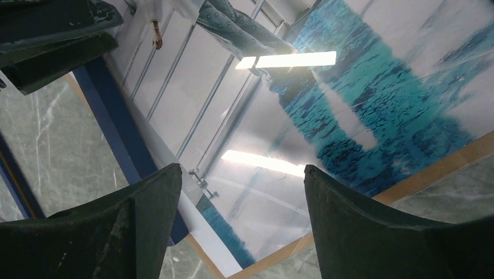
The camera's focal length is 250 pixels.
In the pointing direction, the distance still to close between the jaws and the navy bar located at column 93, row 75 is 0.097 m.
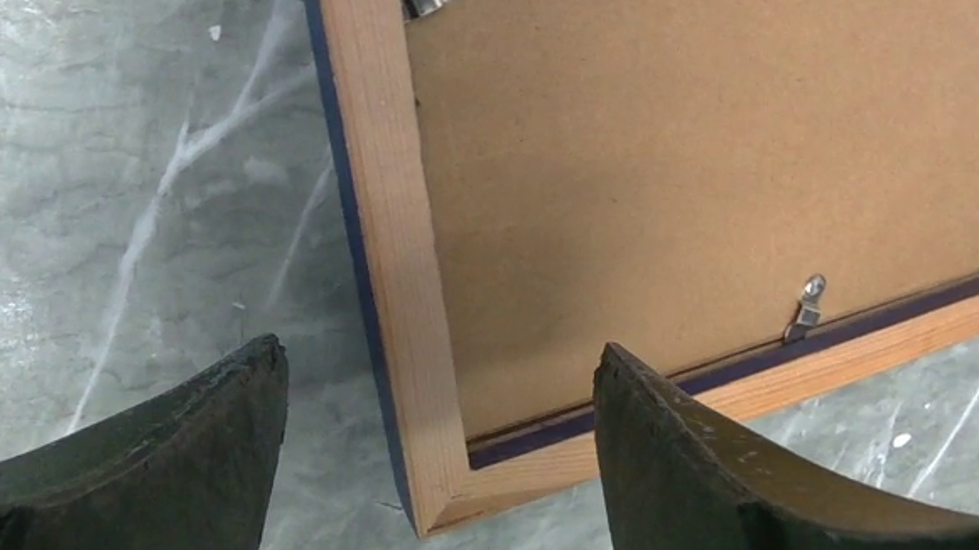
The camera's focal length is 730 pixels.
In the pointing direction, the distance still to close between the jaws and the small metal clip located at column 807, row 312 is 0.043 m.
